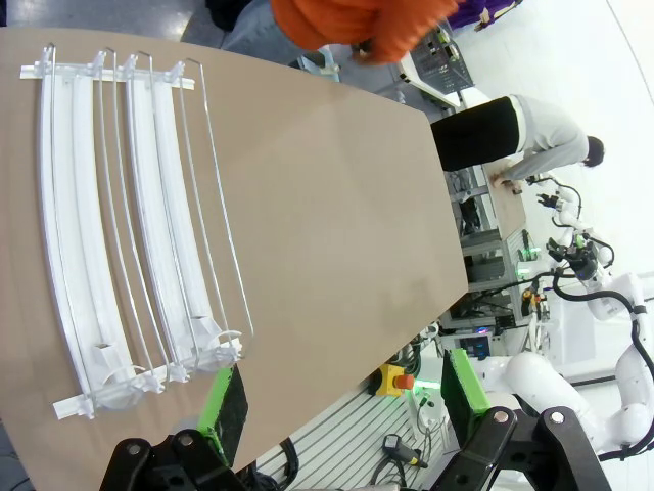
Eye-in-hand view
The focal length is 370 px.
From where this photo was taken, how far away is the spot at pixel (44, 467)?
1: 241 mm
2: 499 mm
1
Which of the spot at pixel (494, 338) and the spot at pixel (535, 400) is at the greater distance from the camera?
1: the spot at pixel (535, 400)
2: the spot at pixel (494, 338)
2
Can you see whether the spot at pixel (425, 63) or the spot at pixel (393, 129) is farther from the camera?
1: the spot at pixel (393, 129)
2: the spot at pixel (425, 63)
2
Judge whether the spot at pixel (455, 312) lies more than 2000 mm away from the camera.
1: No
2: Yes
2
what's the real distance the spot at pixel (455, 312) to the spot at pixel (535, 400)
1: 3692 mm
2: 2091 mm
2
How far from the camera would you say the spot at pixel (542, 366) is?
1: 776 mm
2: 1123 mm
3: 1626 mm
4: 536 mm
1
